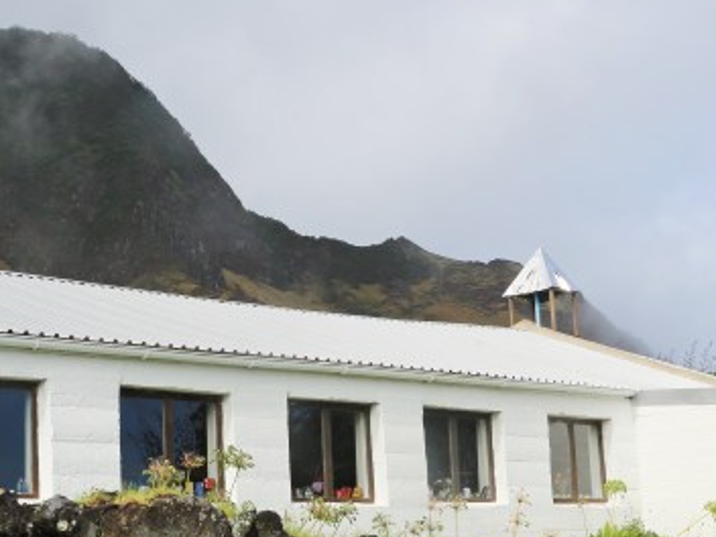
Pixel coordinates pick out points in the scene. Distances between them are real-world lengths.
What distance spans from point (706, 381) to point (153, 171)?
54385 millimetres

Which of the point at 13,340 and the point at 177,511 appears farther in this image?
the point at 13,340

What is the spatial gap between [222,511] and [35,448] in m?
6.12

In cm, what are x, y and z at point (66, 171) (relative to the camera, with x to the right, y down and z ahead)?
(-1637, -541, 7658)

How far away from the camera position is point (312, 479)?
20358mm

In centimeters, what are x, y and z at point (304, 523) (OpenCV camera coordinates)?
(-77, 359, 1944)

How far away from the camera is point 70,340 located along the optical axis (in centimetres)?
1740

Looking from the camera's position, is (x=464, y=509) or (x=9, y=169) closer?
(x=464, y=509)

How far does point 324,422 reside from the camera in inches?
822

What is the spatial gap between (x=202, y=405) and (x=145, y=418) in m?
1.05

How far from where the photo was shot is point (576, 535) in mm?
23855

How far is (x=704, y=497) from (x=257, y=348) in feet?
30.0

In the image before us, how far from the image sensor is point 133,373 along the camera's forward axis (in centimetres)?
1825

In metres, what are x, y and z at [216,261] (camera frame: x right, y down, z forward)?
(-7.83, -0.38, 75.94)

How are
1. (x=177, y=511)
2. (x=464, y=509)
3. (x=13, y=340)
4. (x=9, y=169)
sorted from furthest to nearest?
(x=9, y=169) → (x=464, y=509) → (x=13, y=340) → (x=177, y=511)

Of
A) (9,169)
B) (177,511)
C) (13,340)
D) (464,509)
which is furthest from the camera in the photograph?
(9,169)

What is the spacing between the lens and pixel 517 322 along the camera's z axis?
33.5 metres

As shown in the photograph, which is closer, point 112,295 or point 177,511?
point 177,511

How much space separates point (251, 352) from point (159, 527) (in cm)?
846

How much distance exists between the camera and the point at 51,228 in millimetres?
73254

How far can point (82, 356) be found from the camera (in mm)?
17815

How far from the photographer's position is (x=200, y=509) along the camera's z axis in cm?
1159

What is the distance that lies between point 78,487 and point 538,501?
8.93 metres
